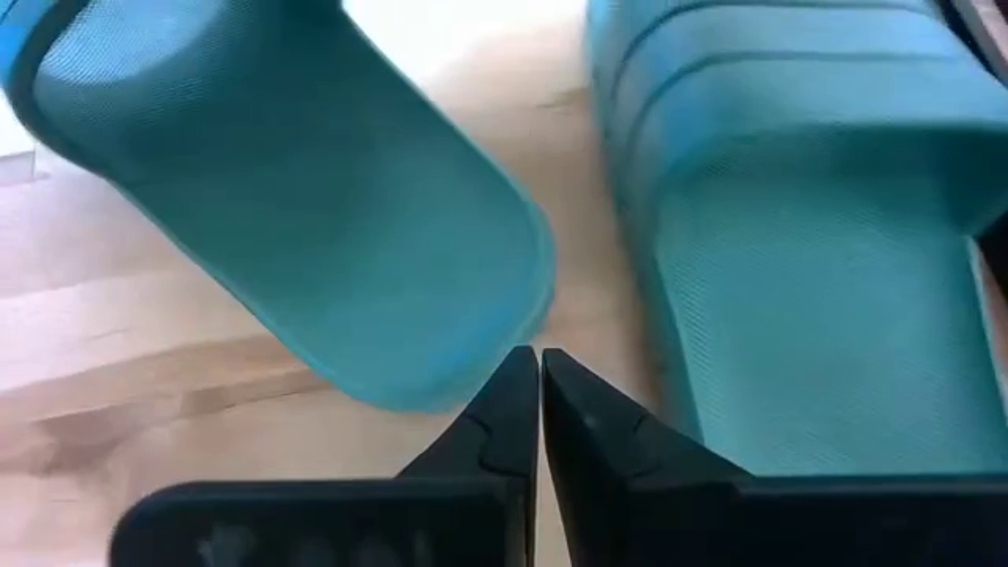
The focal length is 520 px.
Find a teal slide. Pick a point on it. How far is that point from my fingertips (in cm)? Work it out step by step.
Where the fingertips would meet: pixel (551, 370), depth: about 10.9 cm
Teal slide: pixel (309, 222), depth: about 16.9 cm
Ahead = object depth - fingertip depth = 16.9 - 10.9 = 6.0 cm
Right of the fingertips: about -7.4 cm
Down from the fingertips: about -3.8 cm
Distance = sqrt(ahead^2 + right^2 + down^2) = sqrt(6.0^2 + (-7.4)^2 + (-3.8)^2) = 10.3 cm
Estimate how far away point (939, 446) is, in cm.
14.2
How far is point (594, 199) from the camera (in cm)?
17.9
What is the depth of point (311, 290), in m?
0.165
